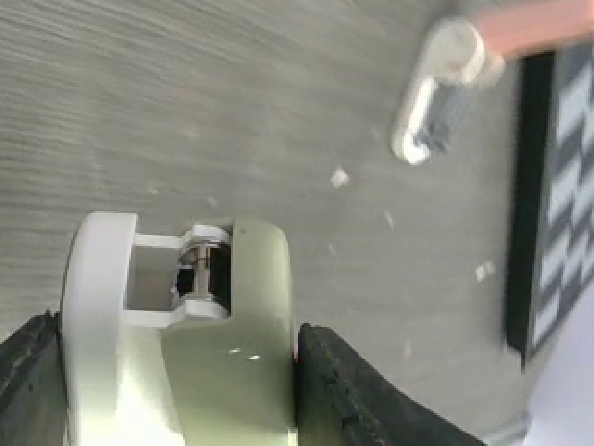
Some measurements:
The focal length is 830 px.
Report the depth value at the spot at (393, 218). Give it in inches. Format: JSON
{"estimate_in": 16.8}
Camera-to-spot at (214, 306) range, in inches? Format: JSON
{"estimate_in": 5.5}
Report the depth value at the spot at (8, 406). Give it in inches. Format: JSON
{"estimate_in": 3.8}
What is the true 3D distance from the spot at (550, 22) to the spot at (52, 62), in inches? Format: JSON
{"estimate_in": 8.5}
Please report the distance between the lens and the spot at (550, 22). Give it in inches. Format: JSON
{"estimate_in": 13.8}
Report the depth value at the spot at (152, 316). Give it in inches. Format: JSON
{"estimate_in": 5.4}
